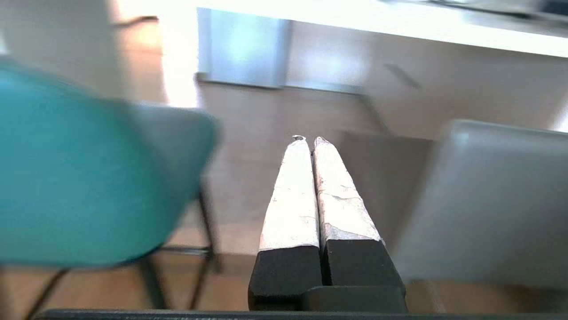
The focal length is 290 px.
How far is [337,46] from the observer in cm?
234.1

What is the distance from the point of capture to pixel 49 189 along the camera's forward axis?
262 mm

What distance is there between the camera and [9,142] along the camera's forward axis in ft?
0.76

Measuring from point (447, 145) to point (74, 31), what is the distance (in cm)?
112.6

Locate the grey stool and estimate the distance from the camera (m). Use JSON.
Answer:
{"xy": [492, 204], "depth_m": 0.367}

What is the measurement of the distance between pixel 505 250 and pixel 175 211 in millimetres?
488

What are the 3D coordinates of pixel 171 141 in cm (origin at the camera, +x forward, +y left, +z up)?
(53.4, 21.6, 4.3)

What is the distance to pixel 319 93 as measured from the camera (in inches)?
96.86

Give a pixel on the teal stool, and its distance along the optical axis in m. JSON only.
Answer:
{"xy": [89, 177], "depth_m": 0.271}

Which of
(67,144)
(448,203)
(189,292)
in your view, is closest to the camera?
(67,144)

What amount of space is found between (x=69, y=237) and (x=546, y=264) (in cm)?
66.5

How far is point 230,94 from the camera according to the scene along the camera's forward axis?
2.26m

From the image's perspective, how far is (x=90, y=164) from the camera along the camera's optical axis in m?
0.26

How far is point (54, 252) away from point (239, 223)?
2.893 ft

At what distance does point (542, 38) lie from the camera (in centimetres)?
63.8

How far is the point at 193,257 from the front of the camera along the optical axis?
3.444 feet

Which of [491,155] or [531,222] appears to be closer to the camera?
[491,155]

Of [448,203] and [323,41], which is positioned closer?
[448,203]

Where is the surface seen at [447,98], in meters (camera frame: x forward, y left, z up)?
(1.289, -0.723, 0.295)
